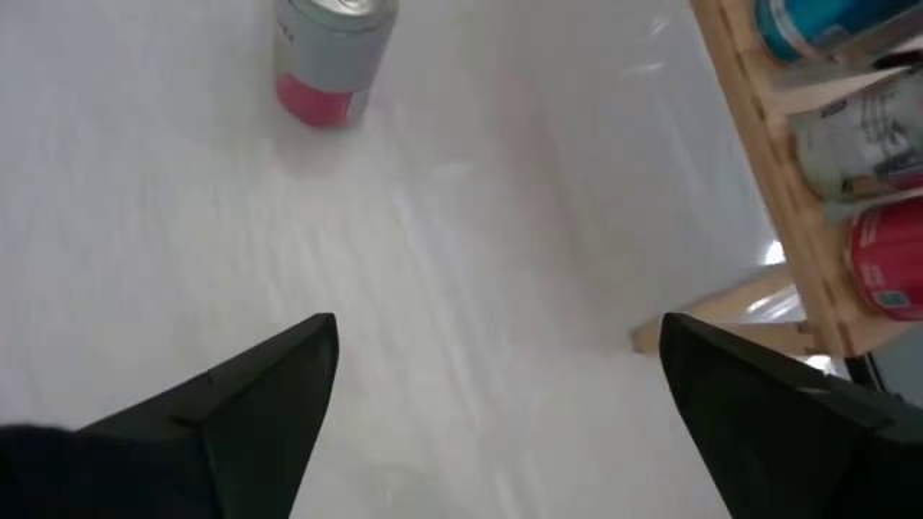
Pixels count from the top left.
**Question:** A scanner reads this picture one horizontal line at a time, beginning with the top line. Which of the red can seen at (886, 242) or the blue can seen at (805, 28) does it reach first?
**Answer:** the blue can

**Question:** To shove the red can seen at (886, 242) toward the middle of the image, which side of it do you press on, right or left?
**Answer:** right

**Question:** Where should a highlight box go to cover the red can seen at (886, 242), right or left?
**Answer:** right

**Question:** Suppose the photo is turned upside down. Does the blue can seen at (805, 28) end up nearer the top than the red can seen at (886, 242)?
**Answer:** no

